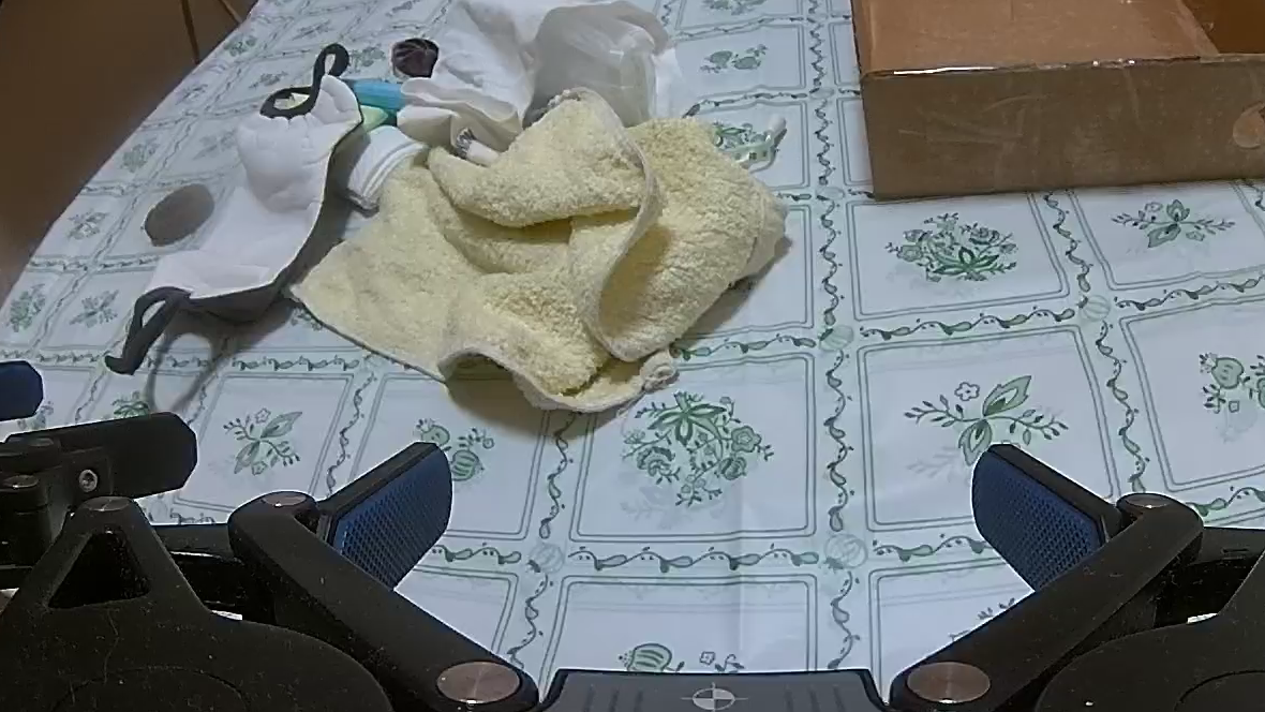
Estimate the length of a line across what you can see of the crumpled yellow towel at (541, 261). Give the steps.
Real size ~ 13.8 cm
Opposite edges: (439, 379), (670, 116)
Size in the image = sqrt((670 - 439)**2 + (379 - 116)**2) = 350 px
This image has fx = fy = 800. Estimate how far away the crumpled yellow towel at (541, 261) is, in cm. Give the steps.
Depth = focal length * real size / size in the image = 800 * 13.8 / 350 = 31.5 cm
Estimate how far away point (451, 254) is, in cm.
36.2
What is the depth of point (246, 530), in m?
0.08
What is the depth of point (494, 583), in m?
0.25
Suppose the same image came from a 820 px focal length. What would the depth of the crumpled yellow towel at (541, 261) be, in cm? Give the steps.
Depth = focal length * real size / size in the image = 820 * 13.8 / 350 = 32.3 cm
